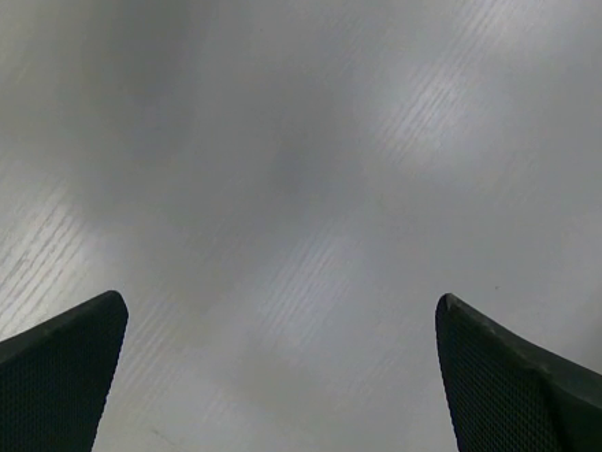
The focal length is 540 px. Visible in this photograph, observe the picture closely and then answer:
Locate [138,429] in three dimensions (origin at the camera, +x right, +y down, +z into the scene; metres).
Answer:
(-0.091, 0.113, 0.295)

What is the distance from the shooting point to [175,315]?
288mm

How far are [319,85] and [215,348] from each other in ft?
0.51

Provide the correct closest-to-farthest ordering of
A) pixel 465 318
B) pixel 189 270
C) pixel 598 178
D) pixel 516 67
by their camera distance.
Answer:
pixel 465 318 < pixel 189 270 < pixel 516 67 < pixel 598 178

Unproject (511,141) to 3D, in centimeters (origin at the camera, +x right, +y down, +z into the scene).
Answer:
(12.8, -5.1, 33.0)

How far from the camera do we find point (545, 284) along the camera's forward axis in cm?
36.3

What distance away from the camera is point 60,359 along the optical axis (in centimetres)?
10.9

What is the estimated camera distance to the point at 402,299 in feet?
1.08

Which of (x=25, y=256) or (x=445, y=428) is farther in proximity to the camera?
(x=445, y=428)

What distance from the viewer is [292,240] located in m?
0.30

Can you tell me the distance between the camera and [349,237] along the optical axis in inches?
12.19

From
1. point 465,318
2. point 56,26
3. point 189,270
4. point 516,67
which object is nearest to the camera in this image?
point 465,318

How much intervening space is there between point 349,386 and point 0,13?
270 mm

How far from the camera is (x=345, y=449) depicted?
0.34 meters

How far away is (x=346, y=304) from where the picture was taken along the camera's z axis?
0.32 m

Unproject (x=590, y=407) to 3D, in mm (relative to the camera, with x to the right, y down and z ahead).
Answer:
(40, 25, 74)

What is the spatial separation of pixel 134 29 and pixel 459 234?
0.708 ft

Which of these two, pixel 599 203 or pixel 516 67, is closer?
pixel 516 67

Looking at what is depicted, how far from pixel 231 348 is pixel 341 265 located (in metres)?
0.08

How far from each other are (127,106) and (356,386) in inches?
8.30

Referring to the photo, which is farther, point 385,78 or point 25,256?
point 385,78

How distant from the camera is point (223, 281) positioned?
29.2 centimetres

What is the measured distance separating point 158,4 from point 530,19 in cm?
21.1
